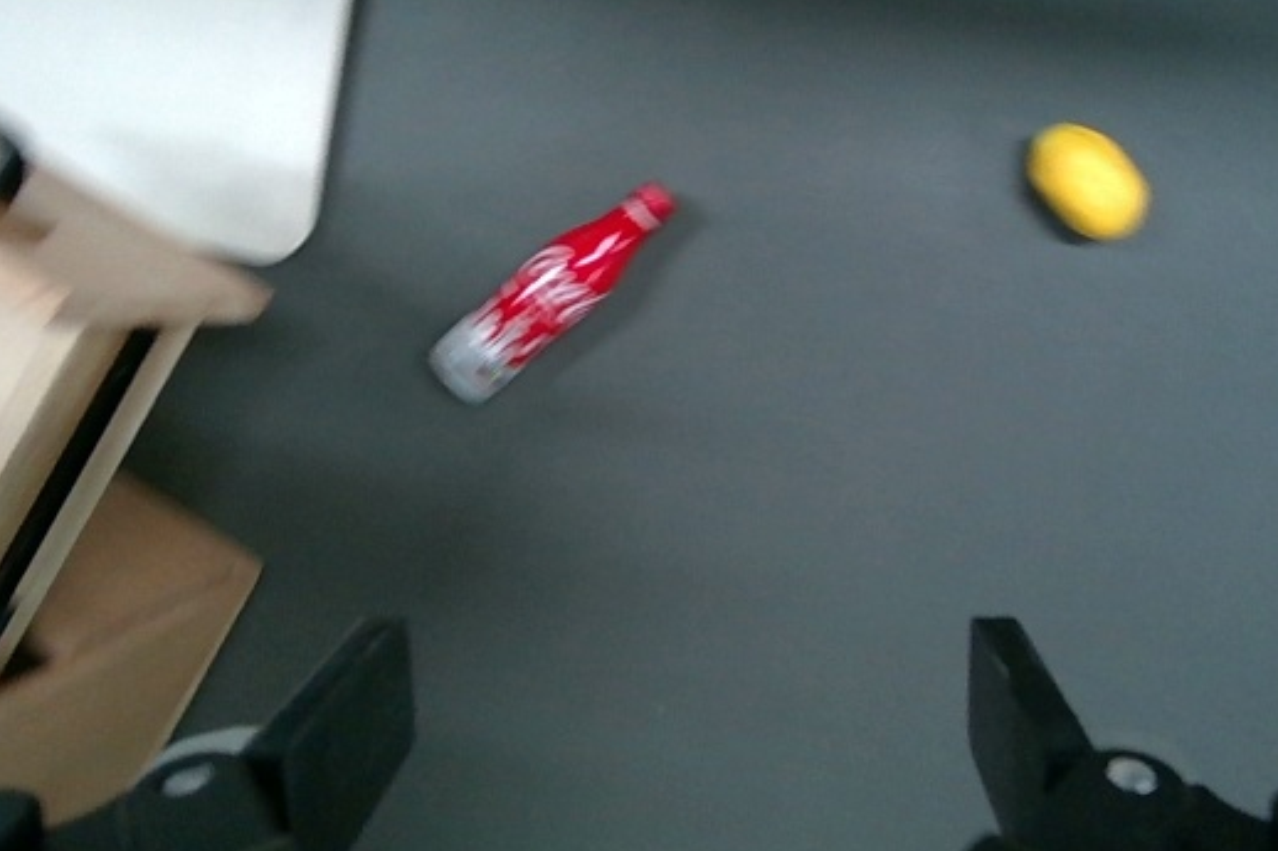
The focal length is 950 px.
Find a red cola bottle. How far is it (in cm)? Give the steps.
Pixel: (551, 292)
Endpoints: (445, 384), (667, 192)
Span in pixels = √((667 - 445)² + (384 - 192)²) = 294 px
True span ≈ 20.2 cm
Distance = focal length × true span / span in pixels = 950 × 20.2 / 294 = 65.3 cm
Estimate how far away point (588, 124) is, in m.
0.67
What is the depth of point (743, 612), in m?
0.68
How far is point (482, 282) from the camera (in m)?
0.68
